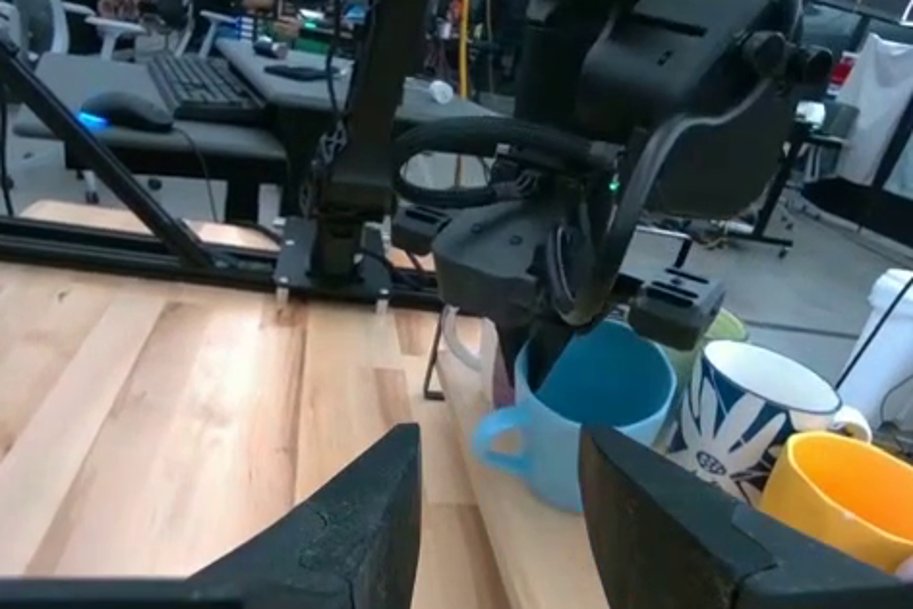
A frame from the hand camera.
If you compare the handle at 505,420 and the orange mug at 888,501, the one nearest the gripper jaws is the handle.
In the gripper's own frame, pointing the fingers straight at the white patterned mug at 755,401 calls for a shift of 16.8 cm to the right and 10.7 cm down.
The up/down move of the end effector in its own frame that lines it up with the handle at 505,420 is 13.2 cm down.
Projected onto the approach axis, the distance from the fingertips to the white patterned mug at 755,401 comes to 23.5 cm.
